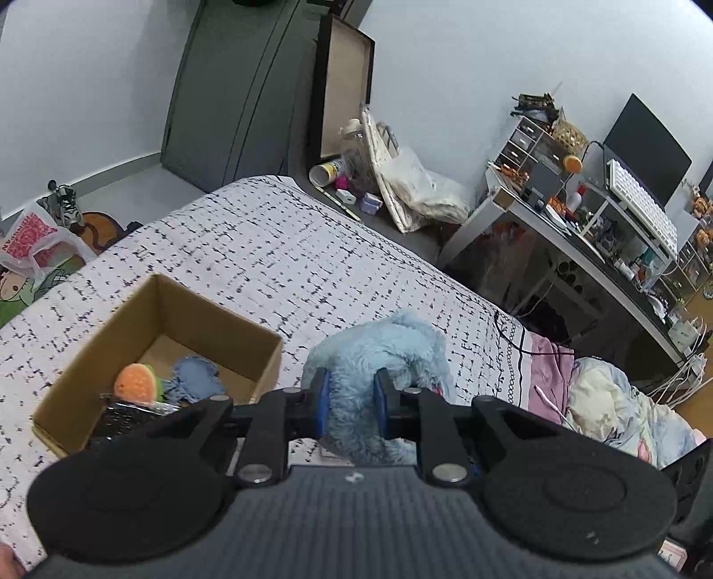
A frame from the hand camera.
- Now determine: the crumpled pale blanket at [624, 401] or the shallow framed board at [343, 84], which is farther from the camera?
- the shallow framed board
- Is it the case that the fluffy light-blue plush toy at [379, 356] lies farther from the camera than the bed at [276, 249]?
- no
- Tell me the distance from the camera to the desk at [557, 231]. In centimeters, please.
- approximately 57.4 centimeters
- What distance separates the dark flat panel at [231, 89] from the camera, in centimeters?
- approximately 106.9 centimeters
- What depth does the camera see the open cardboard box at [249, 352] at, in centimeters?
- approximately 30.7 centimeters
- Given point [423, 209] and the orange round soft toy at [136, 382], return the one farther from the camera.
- point [423, 209]
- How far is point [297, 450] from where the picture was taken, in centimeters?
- approximately 30.4 centimeters
